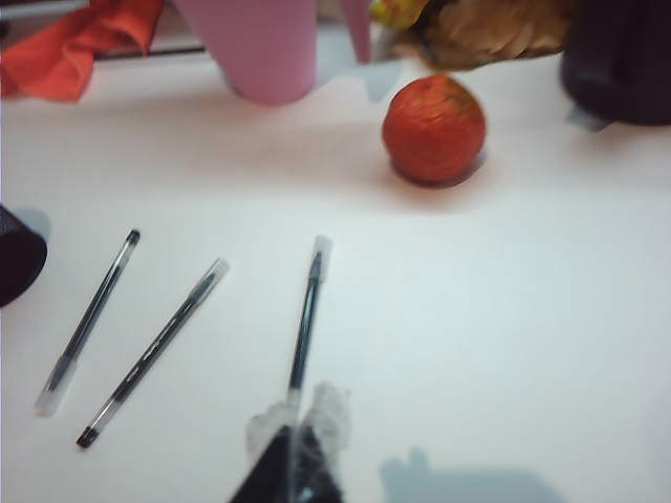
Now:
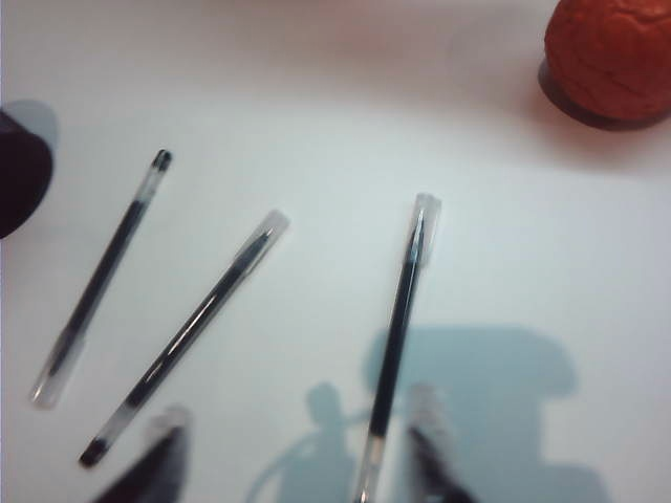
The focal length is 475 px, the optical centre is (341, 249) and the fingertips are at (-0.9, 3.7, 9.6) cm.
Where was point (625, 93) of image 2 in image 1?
[428, 164]
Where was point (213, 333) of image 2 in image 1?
[176, 345]
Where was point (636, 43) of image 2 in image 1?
[424, 134]
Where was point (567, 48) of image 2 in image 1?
[391, 142]
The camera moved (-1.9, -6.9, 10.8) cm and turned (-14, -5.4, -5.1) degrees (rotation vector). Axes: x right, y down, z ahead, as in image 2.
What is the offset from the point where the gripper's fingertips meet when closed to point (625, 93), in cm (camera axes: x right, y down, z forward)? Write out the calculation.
In image 1: (428, 164)
Lens distortion: small
Corrected for the turn = (428, 164) rotated by (14, 5.4, 5.1) degrees = (498, 44)
Parallax in x = 498 - 625 = -127 px
Pixels from centre = 498 - 341 = 157 px
Depth = (focal length · move right - pixels from centre · move ahead) / parallax = (475 · (-1.9) - 157 · 10.8) / (-127) = (-902.5 - 1695.6) / (-127) = -2598.1 / (-127) = 20.5 cm
Right of the camera = (x - centre x) · depth / focal length = (625 - 341) · 20.5 / 475 = 12.3 cm
Down from the camera = (y - centre y) · depth / focal length = (93 - 249) · 20.5 / 475 = -6.7 cm
From the fingertips = (right, down, depth) - fingertips = (12.3, -6.7, 20.5) - (-0.9, 3.7, 9.6) = (13.2, -10.4, 10.9) cm
Between the fingers? no
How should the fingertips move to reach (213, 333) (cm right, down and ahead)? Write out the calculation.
In image 1: (176, 345)
Lens distortion: small
Corrected for the turn = (176, 345) rotated by (14, 5.4, 5.1) degrees = (225, 214)
Parallax in y = 214 - 333 = -119 px
Pixels from centre = 214 - 249 = -35 px
Depth = (focal length · move down - pixels from centre · move ahead) / parallax = (475 · (-6.9) - (-35) · 10.8) / (-119) = (-3277.5 - (-378)) / (-119) = -2899.5 / (-119) = 24.4 cm
Right of the camera = (x - centre x) · depth / focal length = (213 - 341) · 24.4 / 475 = -6.6 cm
Down from the camera = (y - centre y) · depth / focal length = (333 - 249) · 24.4 / 475 = 4.3 cm
From the fingertips = (right, down, depth) - fingertips = (-6.6, 4.3, 24.4) - (-0.9, 3.7, 9.6) = (-5.7, 0.6, 14.8) cm
Between the fingers? no
